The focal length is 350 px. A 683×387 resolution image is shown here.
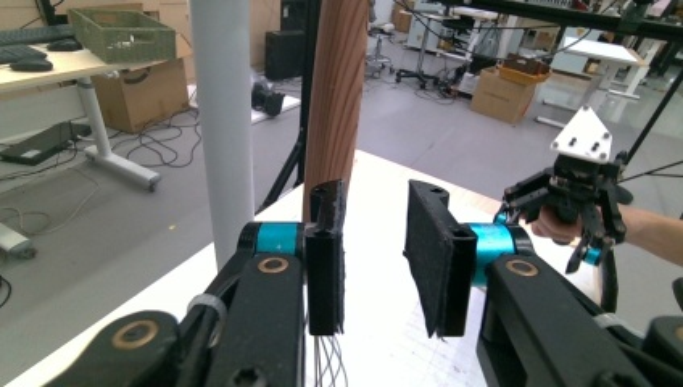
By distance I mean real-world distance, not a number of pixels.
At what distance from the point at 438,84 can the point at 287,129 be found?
1.880 metres

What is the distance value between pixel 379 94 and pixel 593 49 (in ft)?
5.892

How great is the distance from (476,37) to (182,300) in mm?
3856

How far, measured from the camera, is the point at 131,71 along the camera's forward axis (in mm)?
2003

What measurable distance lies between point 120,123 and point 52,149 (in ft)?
1.296

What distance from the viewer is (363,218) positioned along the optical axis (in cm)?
67.4

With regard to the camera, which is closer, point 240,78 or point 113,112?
point 240,78

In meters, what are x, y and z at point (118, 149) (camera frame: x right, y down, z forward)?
(-1.275, -0.250, 1.983)

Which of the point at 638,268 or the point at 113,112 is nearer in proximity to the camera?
the point at 638,268

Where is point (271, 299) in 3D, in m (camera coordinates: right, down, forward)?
(-0.012, 0.019, 0.061)

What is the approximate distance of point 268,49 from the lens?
10.470 feet

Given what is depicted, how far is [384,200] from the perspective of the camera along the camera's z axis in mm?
731

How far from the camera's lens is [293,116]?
2.624 metres

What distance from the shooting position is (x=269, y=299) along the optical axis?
0.200ft

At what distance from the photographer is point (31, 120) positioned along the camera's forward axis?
1486 millimetres

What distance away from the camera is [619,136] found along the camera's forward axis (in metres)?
3.145

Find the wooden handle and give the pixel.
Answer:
[332, 89]

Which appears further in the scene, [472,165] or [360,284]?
[472,165]
